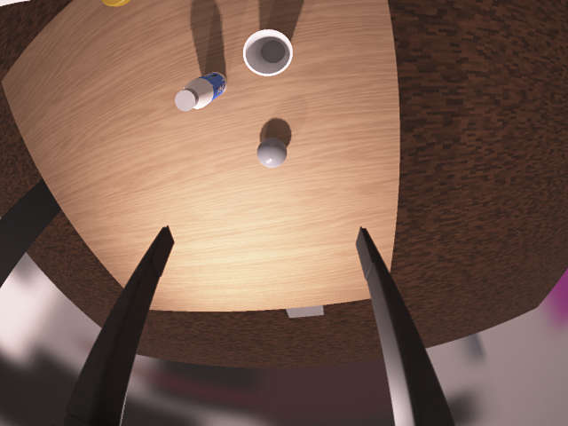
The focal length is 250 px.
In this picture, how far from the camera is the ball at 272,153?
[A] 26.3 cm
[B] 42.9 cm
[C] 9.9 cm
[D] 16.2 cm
B
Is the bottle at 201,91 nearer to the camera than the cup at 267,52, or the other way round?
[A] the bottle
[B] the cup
A
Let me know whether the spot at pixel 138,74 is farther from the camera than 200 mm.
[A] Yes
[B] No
A
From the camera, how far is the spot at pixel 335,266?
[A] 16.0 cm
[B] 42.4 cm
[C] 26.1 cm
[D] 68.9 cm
D
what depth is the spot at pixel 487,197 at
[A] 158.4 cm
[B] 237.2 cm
A
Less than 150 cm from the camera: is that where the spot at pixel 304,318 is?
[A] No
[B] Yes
A
